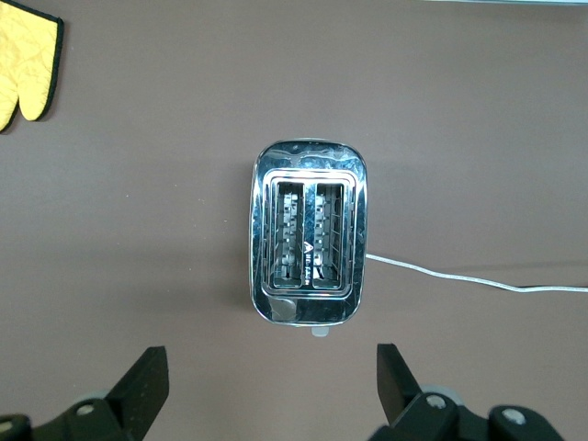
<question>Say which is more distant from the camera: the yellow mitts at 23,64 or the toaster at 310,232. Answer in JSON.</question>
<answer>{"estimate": "yellow mitts"}</answer>
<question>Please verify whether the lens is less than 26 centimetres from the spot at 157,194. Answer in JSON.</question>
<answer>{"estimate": false}</answer>
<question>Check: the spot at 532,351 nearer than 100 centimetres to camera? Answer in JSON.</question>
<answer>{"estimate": true}</answer>
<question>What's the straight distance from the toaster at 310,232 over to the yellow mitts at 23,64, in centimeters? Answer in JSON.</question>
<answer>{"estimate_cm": 57.2}</answer>
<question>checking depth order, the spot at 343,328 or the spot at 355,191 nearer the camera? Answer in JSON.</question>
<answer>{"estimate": "spot at 355,191"}</answer>
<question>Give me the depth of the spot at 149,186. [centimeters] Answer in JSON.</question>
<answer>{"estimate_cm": 63.2}</answer>
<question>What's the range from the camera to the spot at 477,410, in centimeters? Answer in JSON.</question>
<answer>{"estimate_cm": 66.6}</answer>
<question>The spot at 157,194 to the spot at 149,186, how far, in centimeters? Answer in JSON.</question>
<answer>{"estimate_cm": 2.0}</answer>
